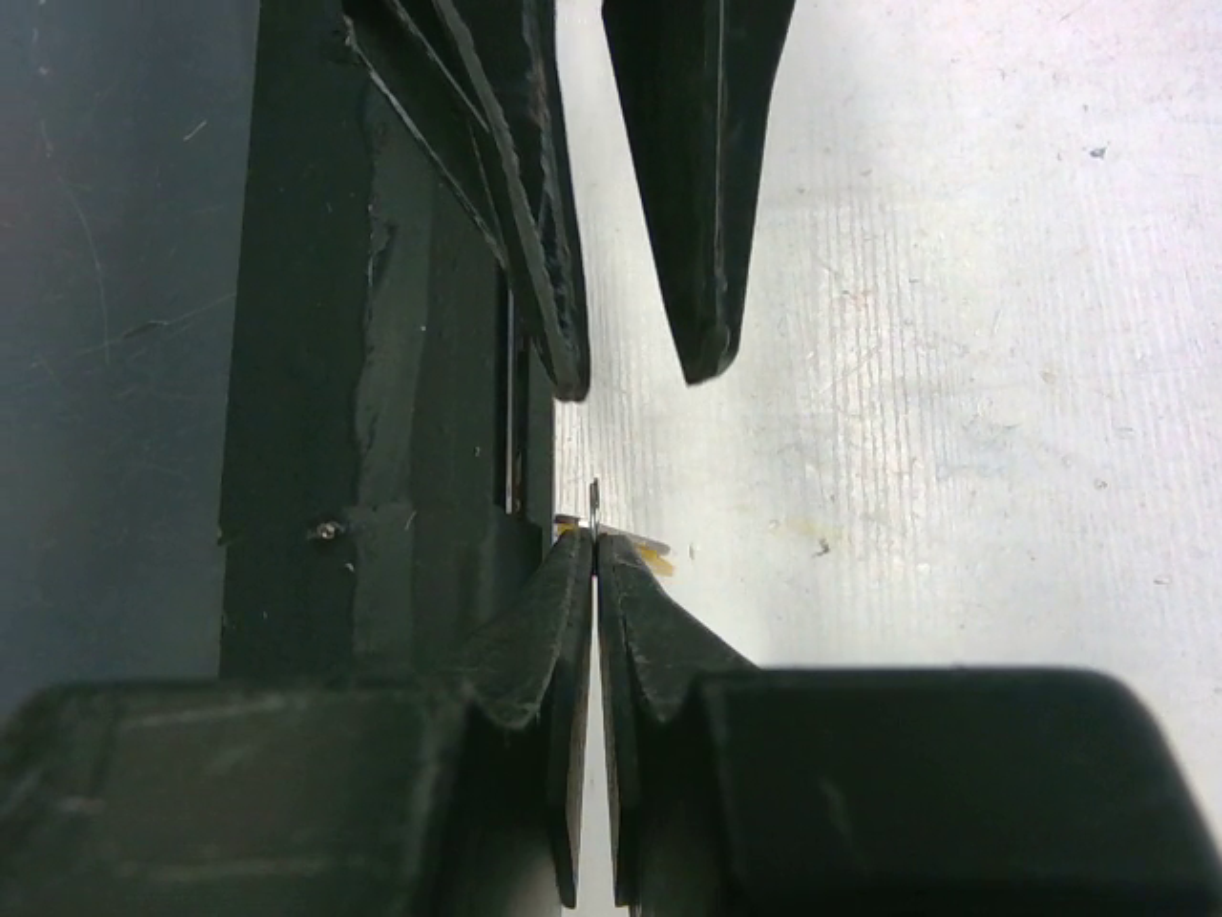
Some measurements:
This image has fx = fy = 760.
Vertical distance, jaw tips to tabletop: 152 mm
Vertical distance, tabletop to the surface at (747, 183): 202 mm
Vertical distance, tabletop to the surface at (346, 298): 0 mm
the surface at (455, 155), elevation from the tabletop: 193 mm
